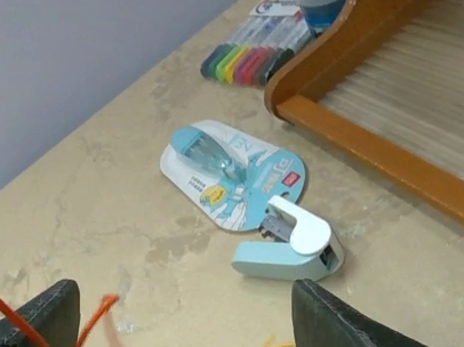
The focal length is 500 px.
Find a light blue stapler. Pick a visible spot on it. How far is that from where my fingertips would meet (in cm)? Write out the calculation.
Where the fingertips would meet: pixel (184, 288), depth ≈ 15.0 cm
Light blue stapler: pixel (303, 255), depth ≈ 29.4 cm
Forward = object depth - fingertip depth = 29.4 - 15.0 = 14.4 cm
Right of the fingertips ≈ 6.9 cm
Down from the fingertips ≈ -0.5 cm
Distance = √(forward² + right² + down²) = √(14.4² + 6.9² + (-0.5)²) = 16.0 cm
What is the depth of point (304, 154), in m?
0.38
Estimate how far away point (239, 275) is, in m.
0.34
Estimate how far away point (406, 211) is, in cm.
30.5
